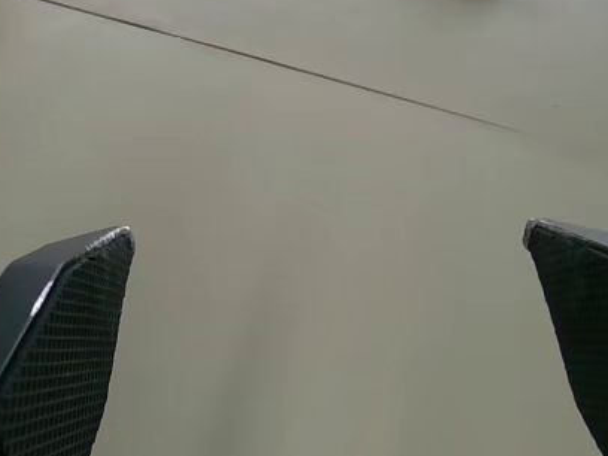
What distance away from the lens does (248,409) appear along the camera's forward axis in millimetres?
213

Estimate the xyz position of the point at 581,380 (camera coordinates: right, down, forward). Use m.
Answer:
(0.041, 0.022, 0.089)

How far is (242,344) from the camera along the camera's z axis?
9.03 inches

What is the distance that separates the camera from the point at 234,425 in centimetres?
20.8

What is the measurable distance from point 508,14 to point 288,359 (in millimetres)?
336

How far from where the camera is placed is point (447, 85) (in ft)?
1.19

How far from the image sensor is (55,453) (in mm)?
68

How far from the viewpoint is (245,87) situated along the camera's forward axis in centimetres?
33.0

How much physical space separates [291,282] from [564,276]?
0.17 meters

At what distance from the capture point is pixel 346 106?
1.093 feet

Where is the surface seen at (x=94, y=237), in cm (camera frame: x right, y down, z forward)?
(-3.2, 0.1, 8.8)

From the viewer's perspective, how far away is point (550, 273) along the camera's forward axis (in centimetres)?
9.7

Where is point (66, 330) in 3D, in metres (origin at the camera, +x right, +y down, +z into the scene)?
(-0.029, 0.013, 0.071)

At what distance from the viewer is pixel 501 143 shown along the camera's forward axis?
0.34 meters

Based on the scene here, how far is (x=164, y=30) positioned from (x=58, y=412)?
321 mm

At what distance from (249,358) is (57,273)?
6.35 inches

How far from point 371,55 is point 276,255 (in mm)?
173
